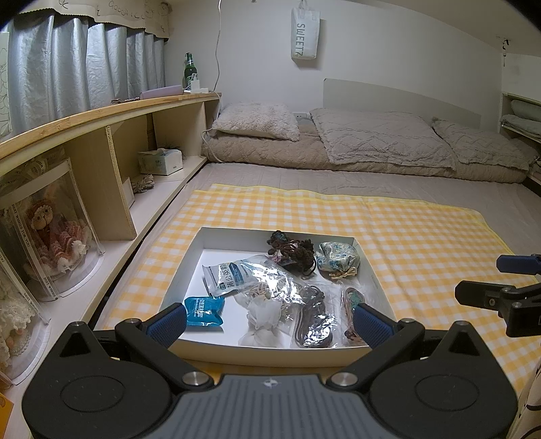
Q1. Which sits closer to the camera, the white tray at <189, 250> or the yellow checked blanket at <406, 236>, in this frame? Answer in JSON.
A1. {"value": "white tray"}

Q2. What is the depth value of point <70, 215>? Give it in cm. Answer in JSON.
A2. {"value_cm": 36.9}

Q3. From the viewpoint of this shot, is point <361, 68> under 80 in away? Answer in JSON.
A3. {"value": true}

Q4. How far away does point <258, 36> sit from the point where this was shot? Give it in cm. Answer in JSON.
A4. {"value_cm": 98.9}

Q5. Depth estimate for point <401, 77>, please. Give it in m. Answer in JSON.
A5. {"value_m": 1.064}

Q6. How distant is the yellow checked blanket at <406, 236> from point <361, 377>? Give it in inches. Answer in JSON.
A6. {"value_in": 24.5}

